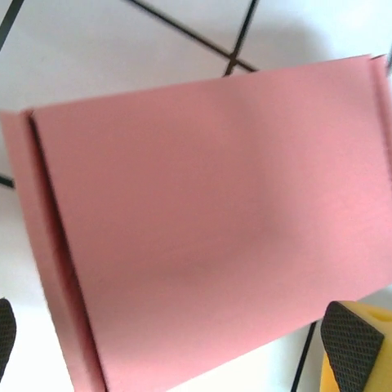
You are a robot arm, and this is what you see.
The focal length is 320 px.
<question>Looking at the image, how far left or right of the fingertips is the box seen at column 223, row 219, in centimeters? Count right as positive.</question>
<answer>2.0</answer>
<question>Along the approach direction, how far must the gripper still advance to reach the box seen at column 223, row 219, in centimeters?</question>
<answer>3.3</answer>
